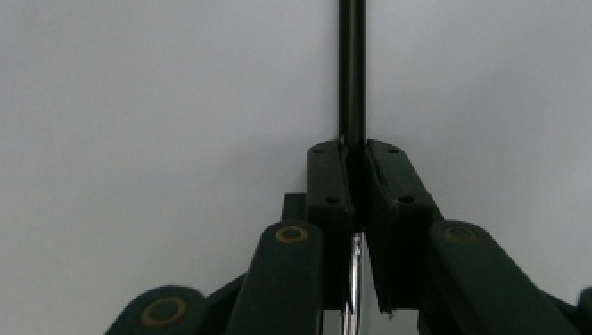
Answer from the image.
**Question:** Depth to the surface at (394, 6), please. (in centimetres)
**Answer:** Roughly 10 centimetres

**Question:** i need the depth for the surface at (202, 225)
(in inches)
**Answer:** Roughly 4 inches

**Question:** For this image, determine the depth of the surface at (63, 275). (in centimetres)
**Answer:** Roughly 11 centimetres

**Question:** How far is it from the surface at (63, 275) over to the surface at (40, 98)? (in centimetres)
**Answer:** Roughly 5 centimetres

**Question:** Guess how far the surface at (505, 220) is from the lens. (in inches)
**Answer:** Roughly 4 inches

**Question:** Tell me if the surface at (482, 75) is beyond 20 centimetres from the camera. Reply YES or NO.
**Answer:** NO

